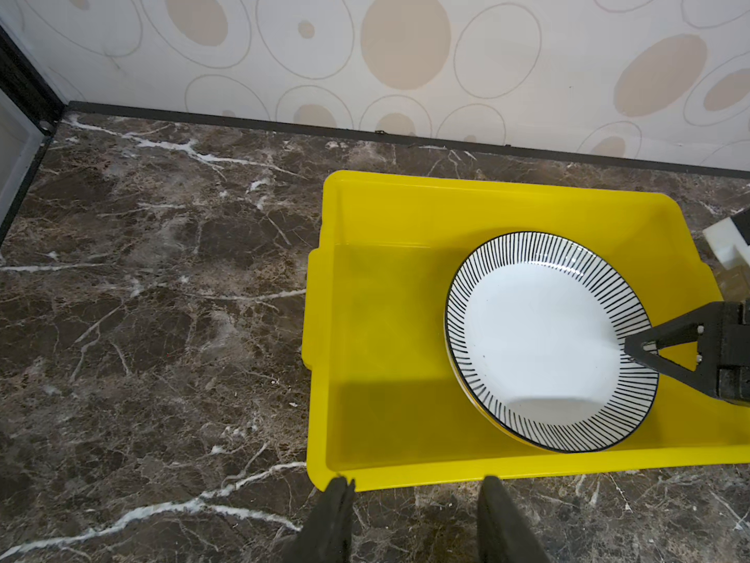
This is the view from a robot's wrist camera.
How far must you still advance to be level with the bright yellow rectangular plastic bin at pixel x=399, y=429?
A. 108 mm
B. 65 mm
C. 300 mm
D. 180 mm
D.

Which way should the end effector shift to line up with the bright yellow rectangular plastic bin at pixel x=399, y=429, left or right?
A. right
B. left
B.

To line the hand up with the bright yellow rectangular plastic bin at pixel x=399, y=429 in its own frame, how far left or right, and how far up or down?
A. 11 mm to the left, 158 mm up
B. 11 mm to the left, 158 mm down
B.

